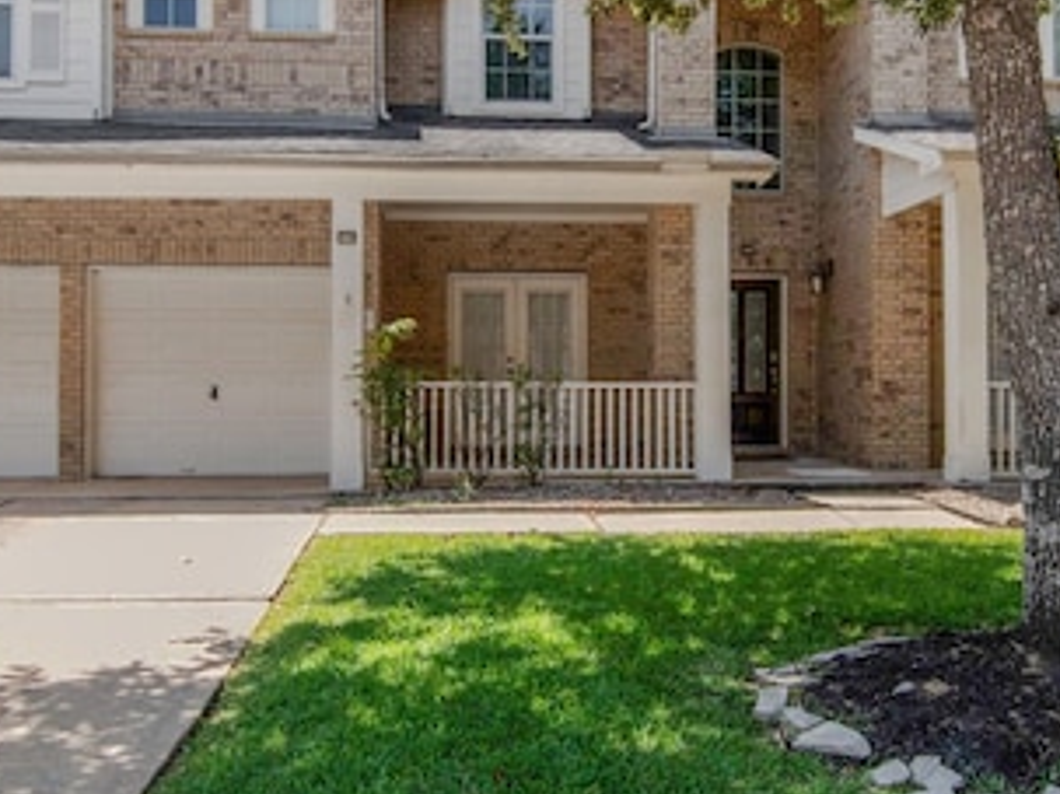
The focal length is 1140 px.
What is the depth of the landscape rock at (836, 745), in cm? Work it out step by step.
Opposite edges: (793, 736), (871, 756)
True span ≈ 27.6 cm
Span in pixels = √((871 - 793)² + (756 - 736)²) = 81 px
Distance = focal length · true span / span in pixels = 1140 · 27.6 / 81 = 388.4 cm
